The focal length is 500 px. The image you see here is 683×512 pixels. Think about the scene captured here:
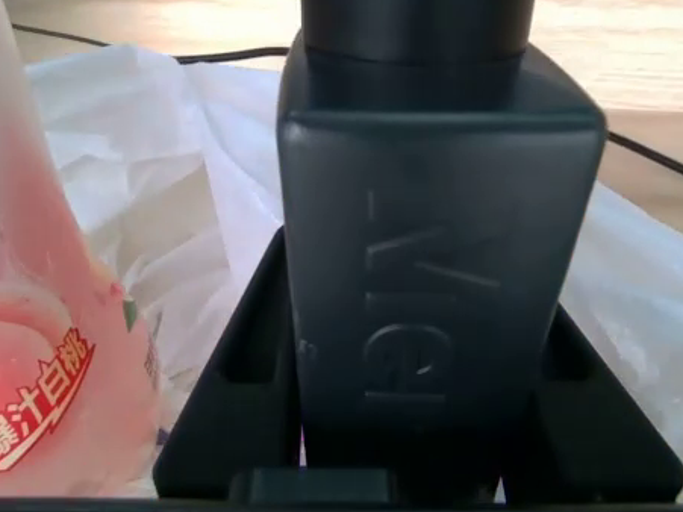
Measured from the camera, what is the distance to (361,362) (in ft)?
0.235

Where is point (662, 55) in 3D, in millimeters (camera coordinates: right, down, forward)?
(215, -135, 324)

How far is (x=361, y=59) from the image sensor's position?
6.4 cm

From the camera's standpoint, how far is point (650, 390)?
0.554 ft

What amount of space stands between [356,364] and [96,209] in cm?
15.7

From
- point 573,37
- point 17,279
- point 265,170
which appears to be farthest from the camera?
point 573,37

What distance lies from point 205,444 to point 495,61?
65 mm

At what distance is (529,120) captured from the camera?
52mm

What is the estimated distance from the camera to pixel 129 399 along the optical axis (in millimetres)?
144

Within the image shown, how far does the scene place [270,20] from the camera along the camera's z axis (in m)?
0.373

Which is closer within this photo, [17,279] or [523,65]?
[523,65]

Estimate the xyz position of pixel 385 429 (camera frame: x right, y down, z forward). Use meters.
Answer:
(0.007, 0.028, 0.080)

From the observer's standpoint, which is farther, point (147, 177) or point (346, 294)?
point (147, 177)

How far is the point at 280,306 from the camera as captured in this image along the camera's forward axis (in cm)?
9.7

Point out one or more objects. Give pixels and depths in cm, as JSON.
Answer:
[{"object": "dark bottle", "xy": [439, 268], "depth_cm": 6.2}]

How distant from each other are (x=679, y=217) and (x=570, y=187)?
25.1 cm

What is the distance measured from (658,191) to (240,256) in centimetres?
23.6

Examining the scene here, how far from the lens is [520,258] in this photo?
61 millimetres
